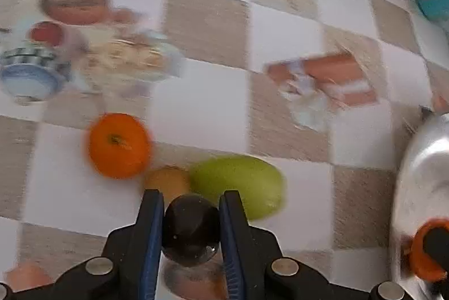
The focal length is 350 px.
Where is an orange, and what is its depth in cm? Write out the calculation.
Location: (120, 145)
Edge pixels: (86, 144), (152, 148)
Size in pixels = √((152 - 86)² + (148 - 144)²) = 66 px
Physical size ≈ 3.6 cm
Depth = focal length · physical size / size in pixels = 350 · 3.6 / 66 = 19.1 cm
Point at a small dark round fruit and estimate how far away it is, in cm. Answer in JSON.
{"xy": [190, 228], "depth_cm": 11.5}
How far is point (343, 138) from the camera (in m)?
0.246
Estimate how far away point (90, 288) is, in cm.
6.7
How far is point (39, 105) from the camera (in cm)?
20.8
